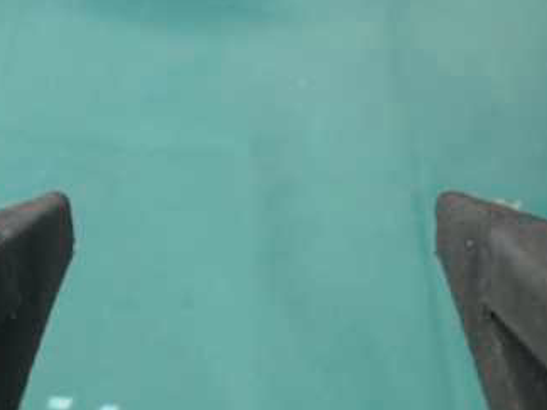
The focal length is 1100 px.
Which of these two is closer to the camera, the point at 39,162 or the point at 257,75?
the point at 39,162

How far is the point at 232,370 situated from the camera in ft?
1.58

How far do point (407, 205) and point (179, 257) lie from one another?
0.444 feet

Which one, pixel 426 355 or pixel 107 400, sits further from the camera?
pixel 426 355

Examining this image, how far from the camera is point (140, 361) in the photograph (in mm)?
473

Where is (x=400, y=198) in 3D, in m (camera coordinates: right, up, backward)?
(0.068, 0.004, -0.590)

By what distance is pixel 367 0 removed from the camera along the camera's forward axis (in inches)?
28.35

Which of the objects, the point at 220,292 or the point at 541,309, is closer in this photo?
the point at 541,309

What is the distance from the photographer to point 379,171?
23.68 inches

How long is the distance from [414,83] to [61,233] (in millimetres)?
531

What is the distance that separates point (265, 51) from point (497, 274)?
0.54m

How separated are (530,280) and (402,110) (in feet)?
1.76

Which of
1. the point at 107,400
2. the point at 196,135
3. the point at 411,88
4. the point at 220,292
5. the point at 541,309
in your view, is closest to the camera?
the point at 541,309

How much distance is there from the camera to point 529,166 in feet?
2.07

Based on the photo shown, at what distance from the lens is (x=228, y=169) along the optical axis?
57.6 cm

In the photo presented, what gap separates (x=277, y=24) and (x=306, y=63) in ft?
0.13

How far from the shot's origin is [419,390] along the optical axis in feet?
1.63

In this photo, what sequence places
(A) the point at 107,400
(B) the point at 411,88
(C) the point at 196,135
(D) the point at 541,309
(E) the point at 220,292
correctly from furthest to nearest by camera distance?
(B) the point at 411,88 → (C) the point at 196,135 → (E) the point at 220,292 → (A) the point at 107,400 → (D) the point at 541,309

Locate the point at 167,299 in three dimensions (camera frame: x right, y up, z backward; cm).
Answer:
(-4.8, -4.3, -50.2)

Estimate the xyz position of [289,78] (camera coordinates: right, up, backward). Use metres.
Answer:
(0.009, 0.075, -0.645)

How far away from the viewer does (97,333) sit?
479 mm

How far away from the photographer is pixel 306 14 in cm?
69.6

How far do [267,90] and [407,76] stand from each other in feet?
0.31
